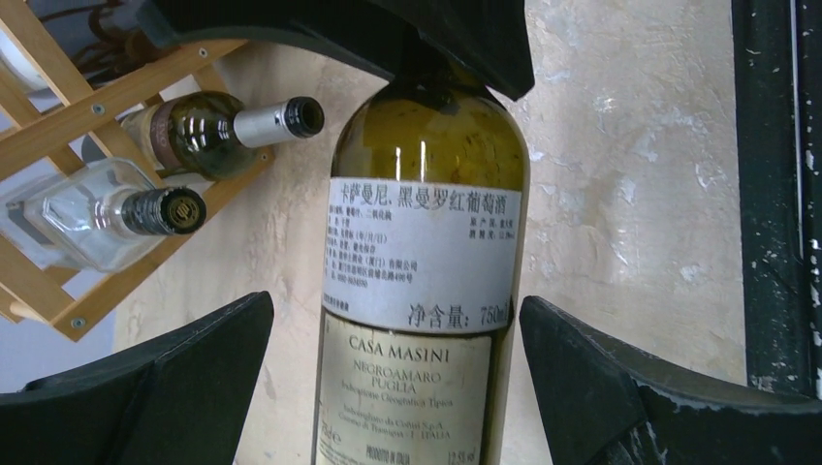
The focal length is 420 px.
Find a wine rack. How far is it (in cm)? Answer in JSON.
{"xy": [35, 299], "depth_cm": 27.2}
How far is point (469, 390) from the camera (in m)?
0.132
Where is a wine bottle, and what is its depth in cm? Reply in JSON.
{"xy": [198, 135], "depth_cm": 32.7}
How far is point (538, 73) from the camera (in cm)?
29.2
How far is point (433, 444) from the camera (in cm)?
13.1
